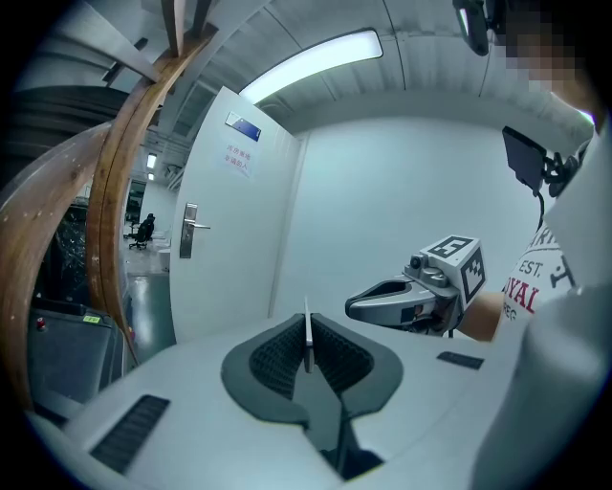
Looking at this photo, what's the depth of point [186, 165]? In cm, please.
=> 65.0 cm
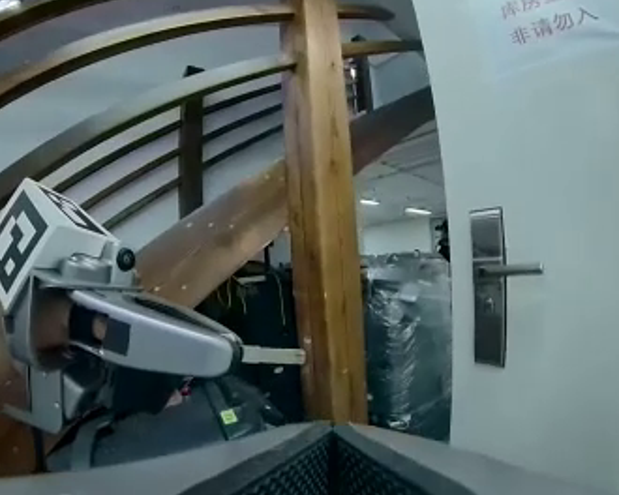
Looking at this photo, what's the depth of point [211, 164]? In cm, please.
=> 220.4 cm
